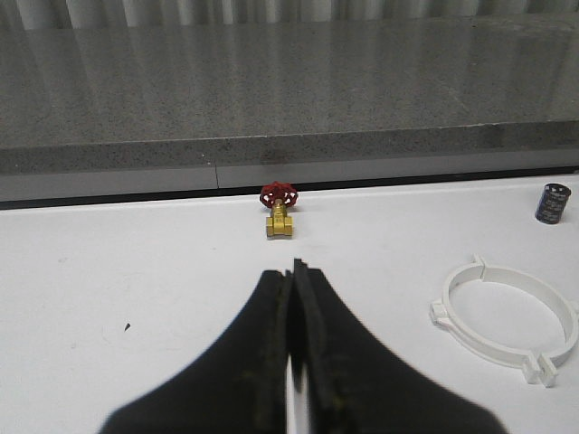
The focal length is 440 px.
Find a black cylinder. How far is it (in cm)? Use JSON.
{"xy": [555, 193], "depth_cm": 54.2}
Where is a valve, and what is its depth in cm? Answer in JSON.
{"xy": [278, 196], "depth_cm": 59.6}
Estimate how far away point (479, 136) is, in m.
0.612
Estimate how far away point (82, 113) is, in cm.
66.1
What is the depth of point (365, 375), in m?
0.071
